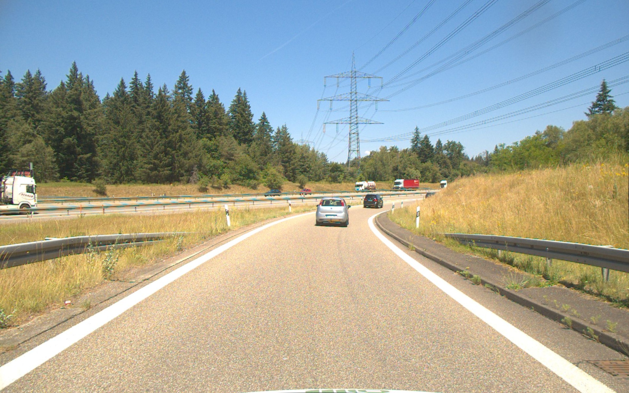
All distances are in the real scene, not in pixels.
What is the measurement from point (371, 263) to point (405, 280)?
8.30 ft

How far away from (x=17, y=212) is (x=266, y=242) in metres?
41.1

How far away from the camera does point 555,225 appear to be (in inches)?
575

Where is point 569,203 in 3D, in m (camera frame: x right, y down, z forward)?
(7.29, 0.27, 15.44)

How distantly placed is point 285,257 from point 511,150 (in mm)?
47953

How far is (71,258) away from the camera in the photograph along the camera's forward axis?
858 cm

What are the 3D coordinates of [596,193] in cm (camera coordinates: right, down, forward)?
(852, 1, 1627)

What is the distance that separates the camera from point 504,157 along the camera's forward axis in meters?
54.2

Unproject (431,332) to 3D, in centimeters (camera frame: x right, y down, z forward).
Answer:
(131, 156, 622)

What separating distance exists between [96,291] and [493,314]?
19.4 feet

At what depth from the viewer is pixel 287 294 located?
8420 mm

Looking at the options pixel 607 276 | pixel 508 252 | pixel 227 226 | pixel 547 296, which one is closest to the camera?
pixel 547 296

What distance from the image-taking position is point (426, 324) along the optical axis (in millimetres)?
6596

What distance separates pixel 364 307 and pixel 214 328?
229 cm

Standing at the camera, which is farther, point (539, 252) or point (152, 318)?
point (539, 252)

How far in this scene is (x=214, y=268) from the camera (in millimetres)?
11231

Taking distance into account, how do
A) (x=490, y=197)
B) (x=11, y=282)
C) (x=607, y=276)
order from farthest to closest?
(x=490, y=197)
(x=607, y=276)
(x=11, y=282)

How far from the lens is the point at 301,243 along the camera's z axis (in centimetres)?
1750

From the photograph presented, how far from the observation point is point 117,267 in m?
9.66

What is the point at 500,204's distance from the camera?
21965 mm

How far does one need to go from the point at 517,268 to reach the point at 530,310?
3.29 meters

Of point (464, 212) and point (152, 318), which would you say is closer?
point (152, 318)

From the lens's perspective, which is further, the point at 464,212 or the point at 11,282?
the point at 464,212
